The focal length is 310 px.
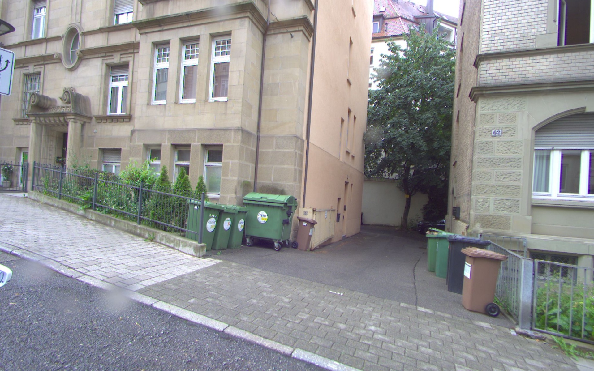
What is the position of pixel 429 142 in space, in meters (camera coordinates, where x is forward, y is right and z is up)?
(18.26, 7.85, 2.97)

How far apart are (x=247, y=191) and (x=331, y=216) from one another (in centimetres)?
461

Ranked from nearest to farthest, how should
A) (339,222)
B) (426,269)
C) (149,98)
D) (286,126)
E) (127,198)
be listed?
(127,198)
(426,269)
(286,126)
(149,98)
(339,222)

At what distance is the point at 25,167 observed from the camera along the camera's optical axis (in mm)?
12135

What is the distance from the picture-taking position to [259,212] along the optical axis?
26.8ft

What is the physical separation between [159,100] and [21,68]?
853 cm

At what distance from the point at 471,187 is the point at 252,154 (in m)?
6.13

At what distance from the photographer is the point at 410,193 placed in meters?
22.5

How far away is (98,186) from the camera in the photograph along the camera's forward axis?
28.1 ft

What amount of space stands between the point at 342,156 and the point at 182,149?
7.72m

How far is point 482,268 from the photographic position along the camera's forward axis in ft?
15.1

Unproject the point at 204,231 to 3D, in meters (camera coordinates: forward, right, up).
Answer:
(6.50, -1.99, -0.77)

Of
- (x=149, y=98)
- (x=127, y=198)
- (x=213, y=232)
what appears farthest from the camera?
(x=149, y=98)

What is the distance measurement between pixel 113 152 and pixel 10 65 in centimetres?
483

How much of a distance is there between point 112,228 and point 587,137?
36.7ft

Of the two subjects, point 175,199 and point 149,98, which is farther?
point 149,98

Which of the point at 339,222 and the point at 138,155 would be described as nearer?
the point at 138,155

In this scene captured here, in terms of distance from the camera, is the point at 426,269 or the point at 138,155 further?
the point at 138,155

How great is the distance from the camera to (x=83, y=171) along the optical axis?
1042cm

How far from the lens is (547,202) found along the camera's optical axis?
270 inches

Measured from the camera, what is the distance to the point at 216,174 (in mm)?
8980

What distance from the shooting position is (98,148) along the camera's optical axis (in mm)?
11778

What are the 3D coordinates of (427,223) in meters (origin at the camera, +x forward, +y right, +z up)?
(22.78, 9.61, -2.14)
